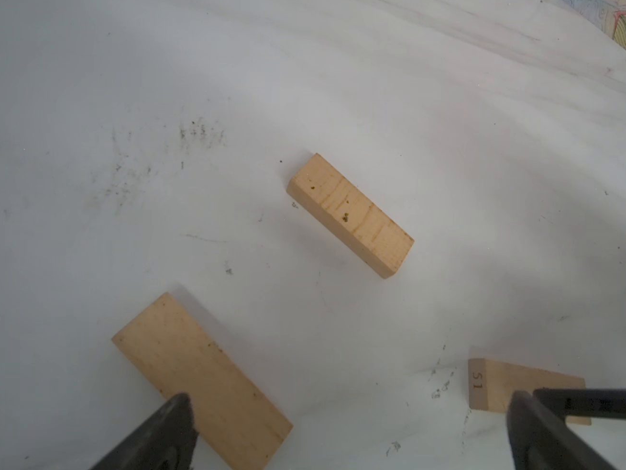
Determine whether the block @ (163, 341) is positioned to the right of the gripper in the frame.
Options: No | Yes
No
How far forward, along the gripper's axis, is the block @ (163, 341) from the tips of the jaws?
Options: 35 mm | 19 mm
35 mm
